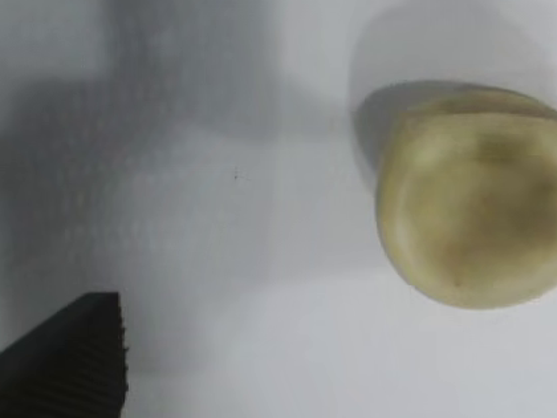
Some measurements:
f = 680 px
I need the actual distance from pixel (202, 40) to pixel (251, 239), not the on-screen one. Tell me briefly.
6.0 centimetres or so.
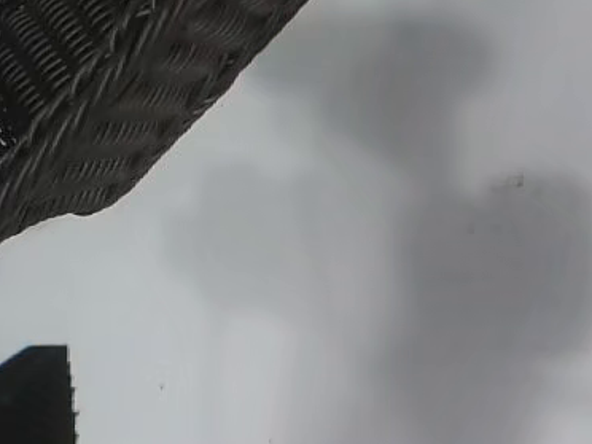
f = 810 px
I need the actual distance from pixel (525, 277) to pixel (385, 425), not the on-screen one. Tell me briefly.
7.1 centimetres or so.
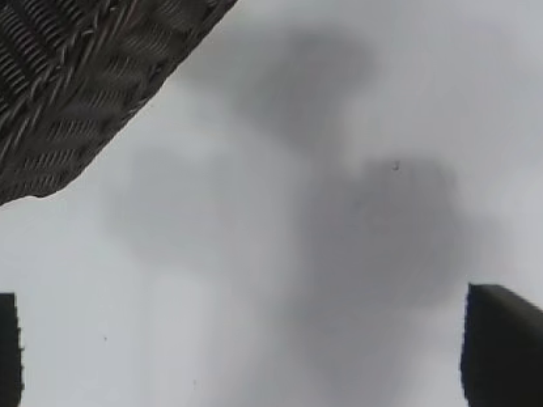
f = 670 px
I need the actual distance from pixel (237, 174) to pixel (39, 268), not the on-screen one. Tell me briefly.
12.3 centimetres or so.
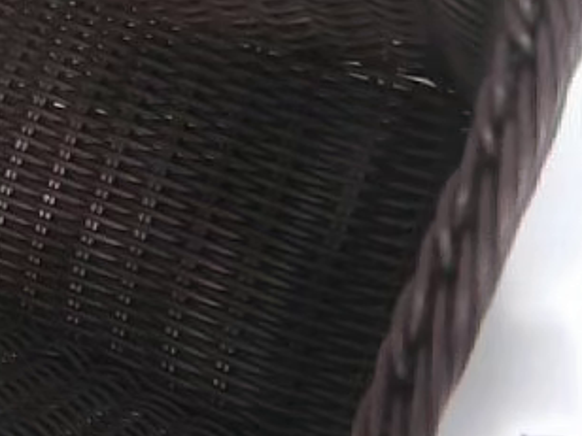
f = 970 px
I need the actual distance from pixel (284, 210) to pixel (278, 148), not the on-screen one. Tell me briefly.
2.2 centimetres or so.
